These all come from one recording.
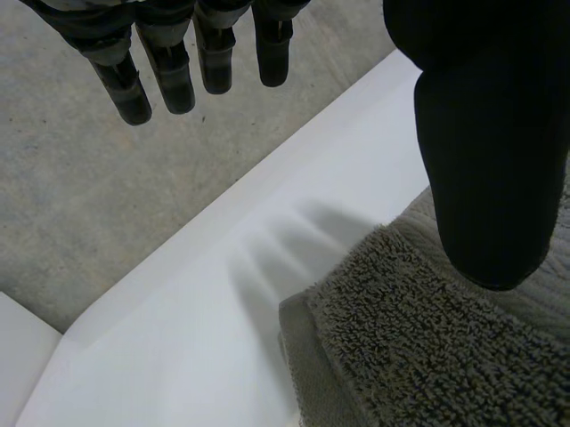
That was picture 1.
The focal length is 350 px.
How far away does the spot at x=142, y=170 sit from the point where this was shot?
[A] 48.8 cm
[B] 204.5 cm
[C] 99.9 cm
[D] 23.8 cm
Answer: [A] 48.8 cm
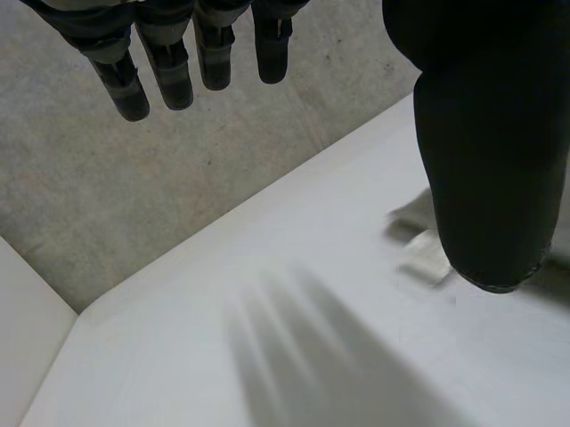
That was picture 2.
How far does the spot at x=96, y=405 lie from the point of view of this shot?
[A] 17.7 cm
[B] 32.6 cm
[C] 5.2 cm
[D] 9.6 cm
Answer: [B] 32.6 cm
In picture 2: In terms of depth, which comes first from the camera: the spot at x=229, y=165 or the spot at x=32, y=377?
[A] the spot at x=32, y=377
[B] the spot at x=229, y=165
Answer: [A] the spot at x=32, y=377
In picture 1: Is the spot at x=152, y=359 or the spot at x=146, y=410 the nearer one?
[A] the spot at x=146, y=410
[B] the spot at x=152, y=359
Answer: [A] the spot at x=146, y=410
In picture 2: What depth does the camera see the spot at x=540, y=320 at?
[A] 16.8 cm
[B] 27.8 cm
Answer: [A] 16.8 cm
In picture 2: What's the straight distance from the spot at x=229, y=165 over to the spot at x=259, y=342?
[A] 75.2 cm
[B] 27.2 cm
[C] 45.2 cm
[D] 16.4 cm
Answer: [C] 45.2 cm
